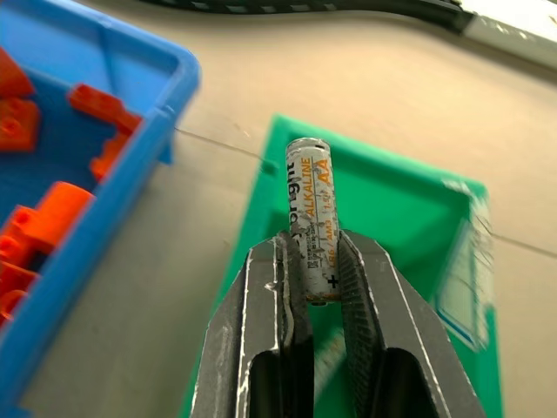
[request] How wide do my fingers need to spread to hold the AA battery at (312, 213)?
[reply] Just about 13 mm.
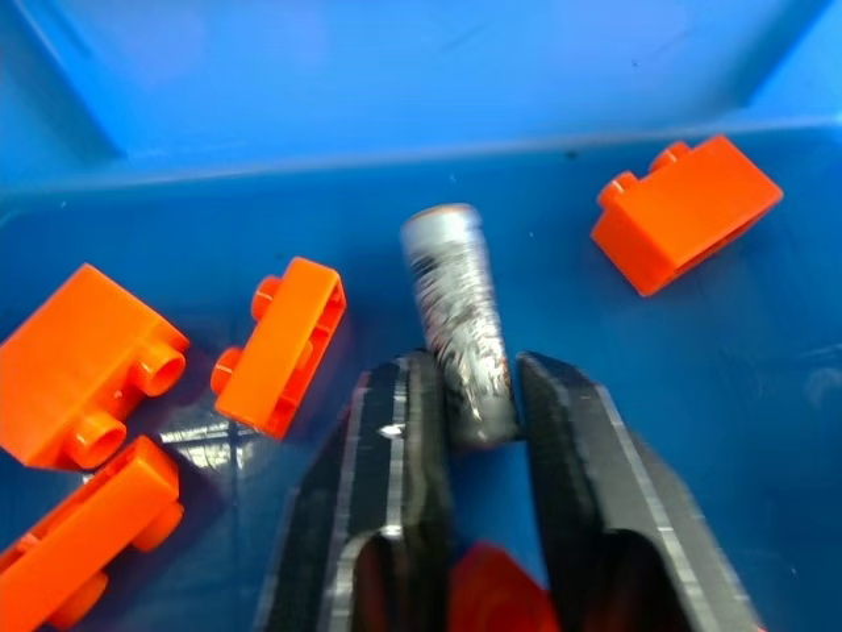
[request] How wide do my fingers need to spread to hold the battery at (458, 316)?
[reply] Just about 14 mm.
